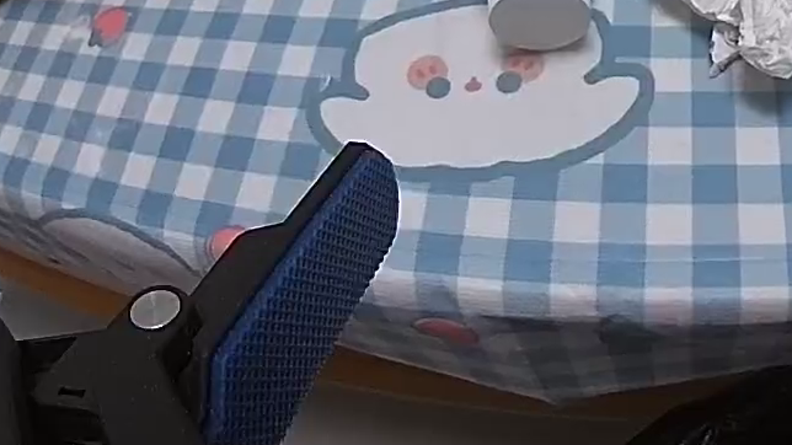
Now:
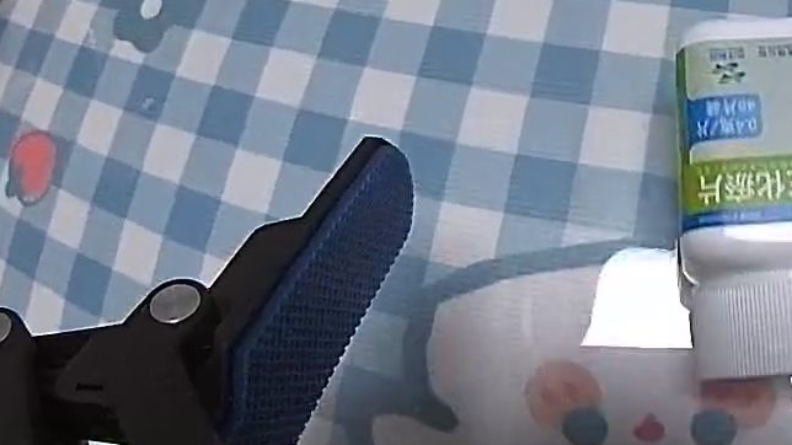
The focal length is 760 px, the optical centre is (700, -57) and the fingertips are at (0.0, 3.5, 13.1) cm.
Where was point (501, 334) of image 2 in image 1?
[395, 47]
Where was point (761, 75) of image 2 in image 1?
out of view
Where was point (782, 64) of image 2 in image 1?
out of view
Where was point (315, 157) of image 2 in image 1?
out of view
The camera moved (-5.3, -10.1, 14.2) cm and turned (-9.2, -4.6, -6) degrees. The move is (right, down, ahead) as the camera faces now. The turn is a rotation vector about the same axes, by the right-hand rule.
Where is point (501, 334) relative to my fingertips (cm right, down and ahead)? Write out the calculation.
Same point in image 1: (395, 47)
Lens distortion: too large to triangulate
Estimated depth ≈ 14.4 cm
Right of the camera ≈ -4.3 cm
Down from the camera ≈ 8.5 cm
Offset = (right, down, depth) - fingertips = (-4.3, 8.5, 14.4) - (0.0, 3.5, 13.1) = (-4.3, 5.0, 1.3) cm
Between the fingers? no
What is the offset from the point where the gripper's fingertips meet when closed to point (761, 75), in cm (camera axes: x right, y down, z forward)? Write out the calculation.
Same point in image 1: out of view, so can't triangulate
Estimated depth ≈ 13.7 cm
Right of the camera = (x - centre x) × depth / focal length = (761 - 700) × 13.7 / 760 = 1.1 cm
Down from the camera = (y - centre y) × depth / focal length = (75 - (-57)) × 13.7 / 760 = 2.4 cm
Offset = (right, down, depth) - fingertips = (1.1, 2.4, 13.7) - (0.0, 3.5, 13.1) = (1.1, -1.1, 0.6) cm
Between the fingers? maybe
